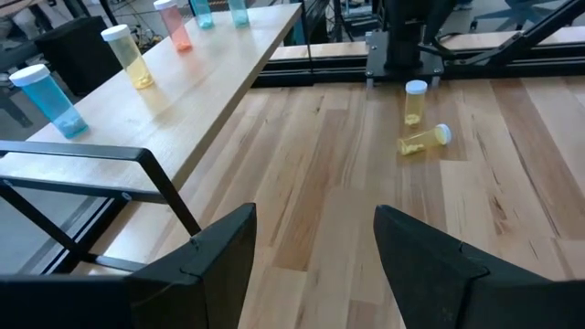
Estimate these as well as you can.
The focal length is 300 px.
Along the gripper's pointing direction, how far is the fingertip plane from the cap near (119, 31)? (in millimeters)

That'd be 221 millimeters.

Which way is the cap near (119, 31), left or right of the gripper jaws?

The cap near (119, 31)? left.

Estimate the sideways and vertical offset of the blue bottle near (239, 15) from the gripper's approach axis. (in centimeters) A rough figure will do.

Move the gripper 9 centimeters left and 12 centimeters up.

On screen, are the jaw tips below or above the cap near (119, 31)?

The jaw tips appear below the cap near (119, 31) in the image.

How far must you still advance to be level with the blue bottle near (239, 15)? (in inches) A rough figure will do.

Something like 15 inches.

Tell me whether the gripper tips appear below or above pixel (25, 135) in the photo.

The gripper tips appear below pixel (25, 135) in the photo.

